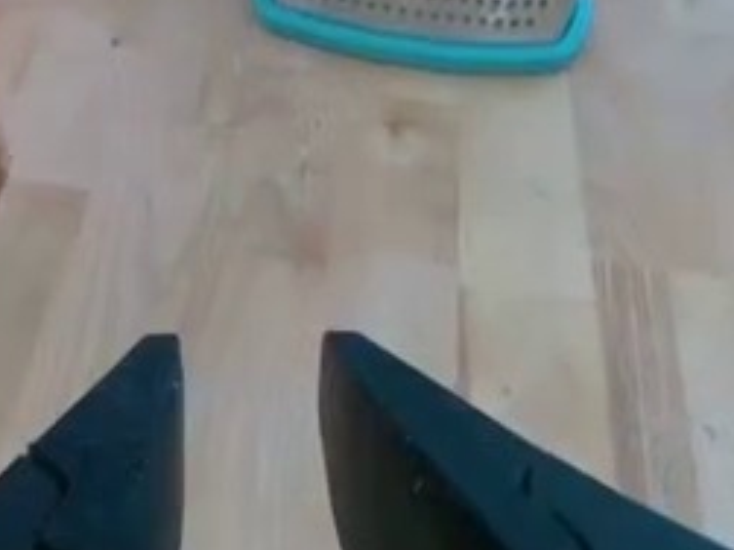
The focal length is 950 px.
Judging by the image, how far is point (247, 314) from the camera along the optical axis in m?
0.330

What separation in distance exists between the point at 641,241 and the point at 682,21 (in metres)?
0.152

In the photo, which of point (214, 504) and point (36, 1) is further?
point (36, 1)

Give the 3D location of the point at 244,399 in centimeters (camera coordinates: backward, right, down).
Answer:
(-30.9, -4.0, 4.0)

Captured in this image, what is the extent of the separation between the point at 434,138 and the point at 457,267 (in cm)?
6.8

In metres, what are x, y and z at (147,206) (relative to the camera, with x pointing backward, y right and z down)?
(-0.354, -0.084, -0.026)

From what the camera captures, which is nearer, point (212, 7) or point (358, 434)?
point (358, 434)

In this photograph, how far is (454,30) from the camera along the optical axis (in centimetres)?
42.6

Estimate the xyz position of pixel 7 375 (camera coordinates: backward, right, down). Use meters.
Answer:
(-0.298, -0.117, 0.034)

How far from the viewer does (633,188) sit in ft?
1.313

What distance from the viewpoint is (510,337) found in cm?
34.3

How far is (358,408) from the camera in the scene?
0.301ft

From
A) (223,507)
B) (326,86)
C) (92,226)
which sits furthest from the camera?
(326,86)

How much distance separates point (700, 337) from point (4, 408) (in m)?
0.236

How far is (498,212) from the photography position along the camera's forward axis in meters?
0.381

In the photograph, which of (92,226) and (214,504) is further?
(92,226)

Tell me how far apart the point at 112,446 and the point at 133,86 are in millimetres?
344

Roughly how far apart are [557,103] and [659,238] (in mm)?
78

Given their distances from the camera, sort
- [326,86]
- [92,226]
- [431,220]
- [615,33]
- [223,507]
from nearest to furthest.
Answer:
1. [223,507]
2. [92,226]
3. [431,220]
4. [326,86]
5. [615,33]

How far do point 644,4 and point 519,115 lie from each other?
0.376 ft

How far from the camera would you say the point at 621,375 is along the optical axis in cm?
34.0

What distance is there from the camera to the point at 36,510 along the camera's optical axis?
0.210 feet

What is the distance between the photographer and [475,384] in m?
0.328
